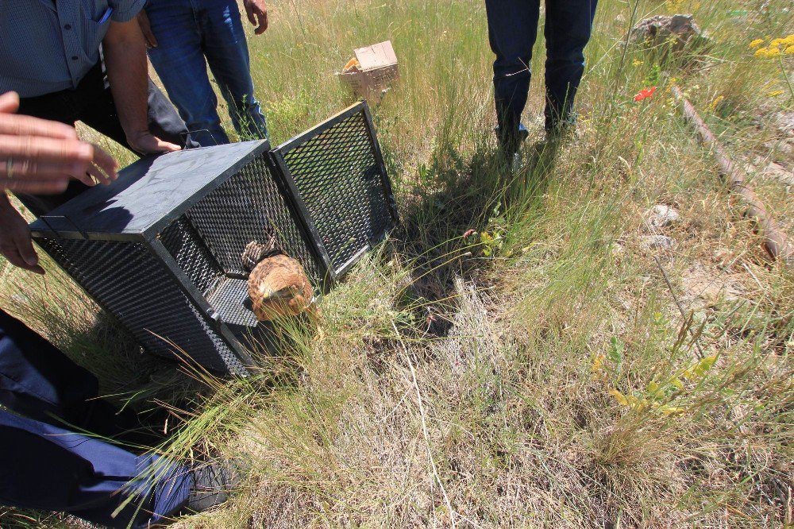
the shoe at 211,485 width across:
9.2cm
